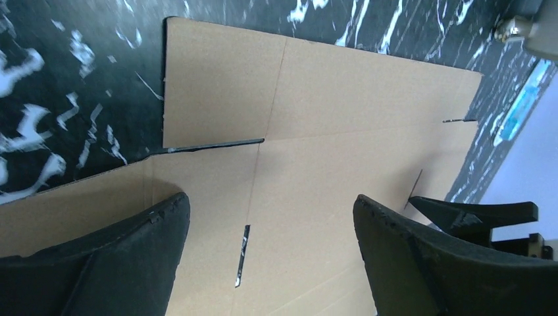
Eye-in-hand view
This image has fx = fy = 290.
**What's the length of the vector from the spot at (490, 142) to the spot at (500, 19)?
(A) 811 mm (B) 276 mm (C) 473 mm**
B

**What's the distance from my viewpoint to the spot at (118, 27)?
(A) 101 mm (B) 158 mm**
A

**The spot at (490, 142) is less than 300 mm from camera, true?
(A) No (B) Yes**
A

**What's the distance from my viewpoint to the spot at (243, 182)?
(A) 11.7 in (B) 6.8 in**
B

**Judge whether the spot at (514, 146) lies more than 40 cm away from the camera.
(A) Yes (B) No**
A

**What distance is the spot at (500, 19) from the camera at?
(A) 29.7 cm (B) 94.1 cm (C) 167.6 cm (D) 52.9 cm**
A

